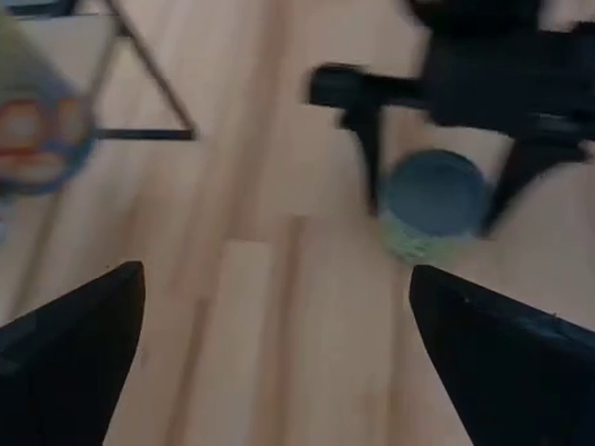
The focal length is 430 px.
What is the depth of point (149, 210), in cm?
38.1
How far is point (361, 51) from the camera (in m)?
0.396
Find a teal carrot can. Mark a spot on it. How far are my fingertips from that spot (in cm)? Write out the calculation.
Where the fingertips would meet: pixel (287, 288), depth ≈ 11.0 cm
Teal carrot can: pixel (434, 189), depth ≈ 27.4 cm
Ahead = object depth − fingertip depth = 27.4 − 11.0 = 16.4 cm
Right of the fingertips ≈ 11.0 cm
Down from the fingertips ≈ -3.5 cm
Straight-line distance = √(ahead² + right² + down²) = √(16.4² + 11.0² + (-3.5)²) = 20.1 cm
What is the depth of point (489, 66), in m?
0.184
